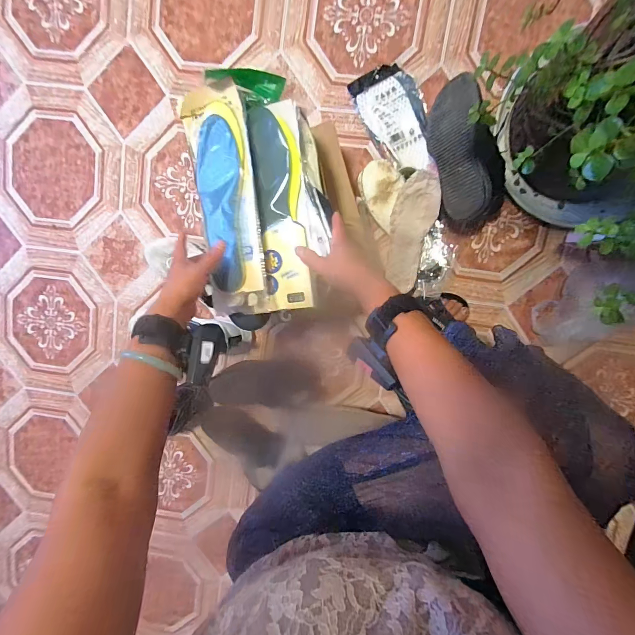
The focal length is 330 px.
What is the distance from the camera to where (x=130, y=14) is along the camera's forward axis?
674mm

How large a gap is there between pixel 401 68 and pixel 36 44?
2.495 ft

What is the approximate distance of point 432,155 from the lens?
2.106 feet

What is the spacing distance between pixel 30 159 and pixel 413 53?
856 mm

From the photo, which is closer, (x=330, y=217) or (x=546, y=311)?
(x=330, y=217)

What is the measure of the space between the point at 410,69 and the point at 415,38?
0.059m

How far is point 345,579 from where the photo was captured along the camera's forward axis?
0.690 ft

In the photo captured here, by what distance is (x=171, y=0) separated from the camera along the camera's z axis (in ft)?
2.181

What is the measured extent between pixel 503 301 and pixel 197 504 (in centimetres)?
89.9

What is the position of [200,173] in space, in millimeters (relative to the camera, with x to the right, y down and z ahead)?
(-168, -207, 471)

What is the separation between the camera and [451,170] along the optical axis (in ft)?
2.021

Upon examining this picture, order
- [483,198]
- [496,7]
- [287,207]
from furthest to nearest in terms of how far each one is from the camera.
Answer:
1. [496,7]
2. [483,198]
3. [287,207]

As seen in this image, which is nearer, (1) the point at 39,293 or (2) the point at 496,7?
(2) the point at 496,7

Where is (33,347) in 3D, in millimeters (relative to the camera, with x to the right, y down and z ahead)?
(-703, 74, 812)

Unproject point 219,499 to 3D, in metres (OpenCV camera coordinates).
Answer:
(-0.253, 0.468, 0.844)

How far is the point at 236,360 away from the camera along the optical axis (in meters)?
0.781

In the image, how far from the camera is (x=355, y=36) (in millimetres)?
654

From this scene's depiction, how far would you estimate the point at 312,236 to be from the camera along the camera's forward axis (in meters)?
0.468

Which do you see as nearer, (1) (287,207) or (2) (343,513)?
(2) (343,513)

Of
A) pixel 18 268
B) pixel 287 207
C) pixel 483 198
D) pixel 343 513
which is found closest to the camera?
pixel 343 513

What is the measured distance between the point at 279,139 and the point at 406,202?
1.006ft

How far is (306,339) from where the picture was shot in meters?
0.775

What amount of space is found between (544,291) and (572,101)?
1.546ft
